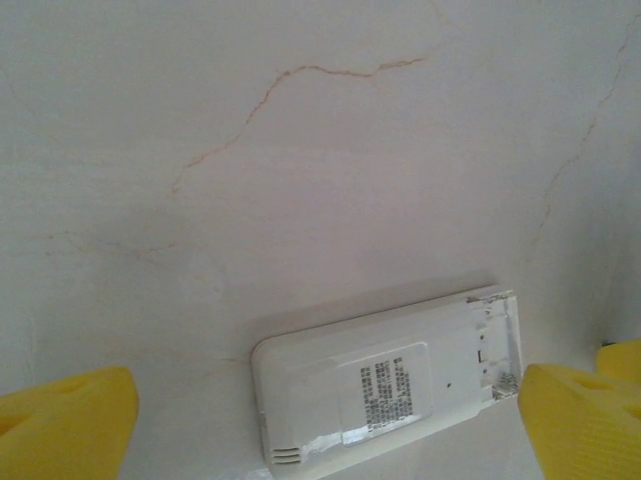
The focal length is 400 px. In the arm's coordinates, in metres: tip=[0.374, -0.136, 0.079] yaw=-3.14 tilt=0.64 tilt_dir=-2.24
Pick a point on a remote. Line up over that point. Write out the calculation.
Remote: at (386, 384)
Going straight down, the gripper lands at: (263, 341)
Offset right in the image: about 0.045 m
Offset up in the image: about -0.019 m
Image right, in the arm's axes = (cos(yaw), sin(yaw)) = (cos(-3.14), sin(-3.14)) = (-1.000, -0.002)
Image up, in the arm's axes = (-sin(yaw), cos(yaw)) = (0.002, -1.000)
Move = offset right * image right + offset up * image up = 0.045 * (-1.000, -0.002) + (-0.019) * (0.002, -1.000) = (-0.045, 0.019) m
New position = tip + move = (0.374, -0.136) + (-0.045, 0.019) = (0.329, -0.117) m
Length of the move = sqrt((-0.045)^2 + 0.019^2) = 0.049 m
Lined up before moving (within 0.02 m)? 0.049 >= 0.02, so no
